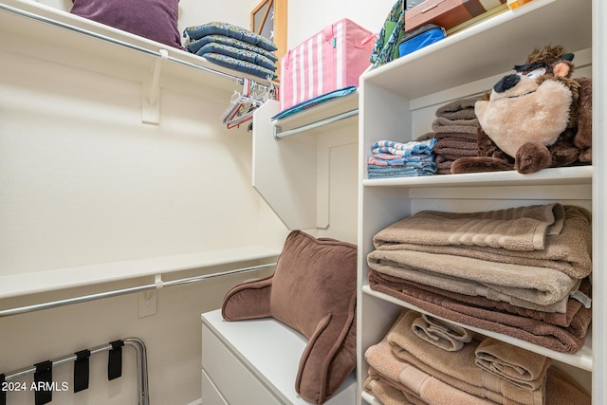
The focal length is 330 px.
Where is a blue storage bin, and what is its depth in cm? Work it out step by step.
Pixel: (420, 38)
Endpoints: (398, 48), (444, 28)
Size in the image = √((444 - 398)² + (48 - 28)²) = 50 px
Actual size ≈ 15.7 cm
Depth = focal length × actual size / size in the image = 330 × 15.7 / 50 = 103.6 cm
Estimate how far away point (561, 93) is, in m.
0.733
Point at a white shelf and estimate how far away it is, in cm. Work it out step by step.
Pixel: (493, 179)
Endpoints: (362, 183), (592, 174)
Size in the image = √((592 - 362)² + (183 - 174)²) = 230 px
Actual size ≈ 58.0 cm
Depth = focal length × actual size / size in the image = 330 × 58.0 / 230 = 83.2 cm
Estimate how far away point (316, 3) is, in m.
1.974
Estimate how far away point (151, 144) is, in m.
1.946
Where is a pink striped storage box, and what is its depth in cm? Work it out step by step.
Pixel: (325, 63)
Endpoints: (280, 96), (370, 31)
Size in the image = √((370 - 280)² + (96 - 31)²) = 111 px
Actual size ≈ 47.6 cm
Depth = focal length × actual size / size in the image = 330 × 47.6 / 111 = 141.5 cm
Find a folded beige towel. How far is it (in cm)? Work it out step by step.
Pixel: (489, 237)
Endpoints: (376, 235), (590, 245)
Size in the image = √((590 - 376)² + (245 - 235)²) = 214 px
Actual size ≈ 58.3 cm
Depth = focal length × actual size / size in the image = 330 × 58.3 / 214 = 89.9 cm
